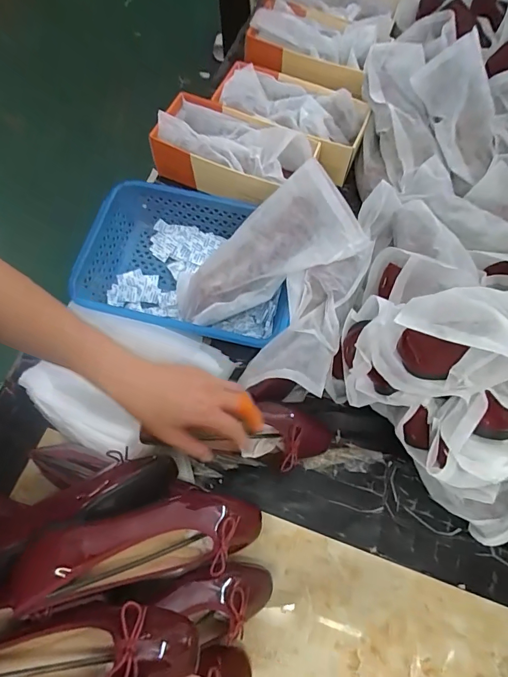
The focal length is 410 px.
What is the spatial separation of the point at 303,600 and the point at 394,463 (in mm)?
216

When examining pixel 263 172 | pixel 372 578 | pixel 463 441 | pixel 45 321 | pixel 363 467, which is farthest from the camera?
pixel 263 172

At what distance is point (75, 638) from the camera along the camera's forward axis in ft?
1.27

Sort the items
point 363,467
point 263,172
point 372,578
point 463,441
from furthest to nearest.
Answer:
point 263,172
point 363,467
point 372,578
point 463,441

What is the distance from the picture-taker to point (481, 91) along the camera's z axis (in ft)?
2.25

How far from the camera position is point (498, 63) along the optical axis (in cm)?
70.3

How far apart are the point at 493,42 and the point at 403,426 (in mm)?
722

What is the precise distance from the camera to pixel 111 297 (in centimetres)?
67.8

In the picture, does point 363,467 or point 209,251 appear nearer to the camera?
point 363,467

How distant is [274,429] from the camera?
1.850 ft

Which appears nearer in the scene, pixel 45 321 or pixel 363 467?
pixel 45 321

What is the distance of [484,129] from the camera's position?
0.68 meters

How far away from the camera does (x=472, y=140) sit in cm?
68.7

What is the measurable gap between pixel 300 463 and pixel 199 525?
188mm

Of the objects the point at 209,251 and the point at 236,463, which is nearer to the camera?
the point at 236,463

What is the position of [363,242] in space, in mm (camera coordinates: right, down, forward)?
(155, -136, 587)

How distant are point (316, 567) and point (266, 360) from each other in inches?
10.61

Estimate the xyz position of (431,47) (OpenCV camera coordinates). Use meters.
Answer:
(0.297, -0.486, 0.692)

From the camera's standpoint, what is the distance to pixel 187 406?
0.41 meters

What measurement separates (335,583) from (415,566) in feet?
0.35

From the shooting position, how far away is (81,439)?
568mm

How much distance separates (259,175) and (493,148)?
0.39 meters

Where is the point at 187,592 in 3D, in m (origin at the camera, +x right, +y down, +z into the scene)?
(-0.076, 0.287, 0.469)
